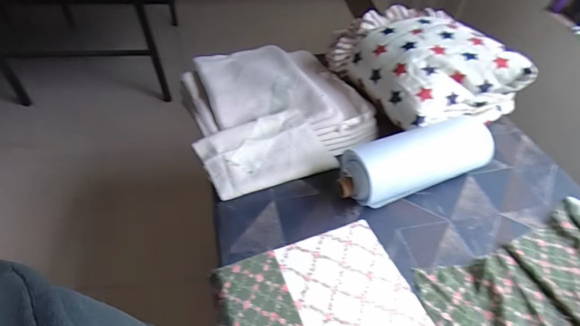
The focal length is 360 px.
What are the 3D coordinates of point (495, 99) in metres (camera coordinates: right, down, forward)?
(0.565, -0.175, 0.990)

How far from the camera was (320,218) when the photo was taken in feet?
2.590

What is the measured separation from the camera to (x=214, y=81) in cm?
111.3

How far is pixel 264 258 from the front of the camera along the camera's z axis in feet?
2.336

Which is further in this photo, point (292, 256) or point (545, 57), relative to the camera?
point (545, 57)

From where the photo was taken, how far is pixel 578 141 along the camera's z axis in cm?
117.2

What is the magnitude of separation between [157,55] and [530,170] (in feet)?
6.439

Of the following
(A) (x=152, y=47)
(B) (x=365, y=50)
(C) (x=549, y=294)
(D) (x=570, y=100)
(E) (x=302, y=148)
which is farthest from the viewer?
(A) (x=152, y=47)

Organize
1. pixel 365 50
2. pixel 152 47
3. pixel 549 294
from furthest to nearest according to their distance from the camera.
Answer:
pixel 152 47 → pixel 365 50 → pixel 549 294

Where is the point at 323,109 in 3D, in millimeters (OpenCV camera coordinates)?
(89, -144, 964)

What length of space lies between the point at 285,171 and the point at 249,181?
92 mm

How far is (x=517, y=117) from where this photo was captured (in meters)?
1.349

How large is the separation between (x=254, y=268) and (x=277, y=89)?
0.564 meters

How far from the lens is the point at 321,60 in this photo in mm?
1166

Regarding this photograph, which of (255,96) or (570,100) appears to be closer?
(255,96)

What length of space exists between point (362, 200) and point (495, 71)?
497 mm

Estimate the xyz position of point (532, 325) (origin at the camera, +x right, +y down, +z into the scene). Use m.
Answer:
(0.428, 0.287, 0.634)

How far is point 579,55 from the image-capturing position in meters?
1.138

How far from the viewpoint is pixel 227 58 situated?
1228 mm

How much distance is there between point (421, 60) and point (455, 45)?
4.26 inches

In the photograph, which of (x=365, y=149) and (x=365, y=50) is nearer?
(x=365, y=149)

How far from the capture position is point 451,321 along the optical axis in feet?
2.094

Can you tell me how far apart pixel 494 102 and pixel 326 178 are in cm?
53.2
